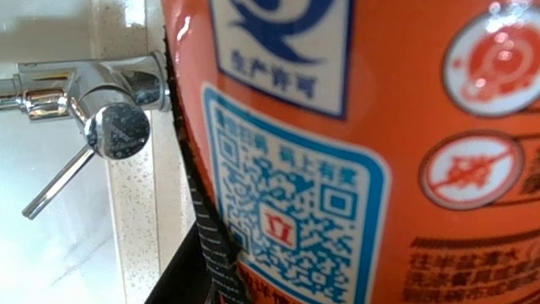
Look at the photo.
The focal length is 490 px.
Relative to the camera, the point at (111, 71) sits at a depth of 0.395 m.
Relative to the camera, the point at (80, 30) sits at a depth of 0.444 m.
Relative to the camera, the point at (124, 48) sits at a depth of 0.452 m.
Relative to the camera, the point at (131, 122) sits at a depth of 0.357 m.
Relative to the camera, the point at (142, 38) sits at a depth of 0.455 m.
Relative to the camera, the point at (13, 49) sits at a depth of 0.425 m.
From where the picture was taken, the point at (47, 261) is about 0.533 m away.
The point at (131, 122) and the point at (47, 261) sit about 0.265 m from each other.
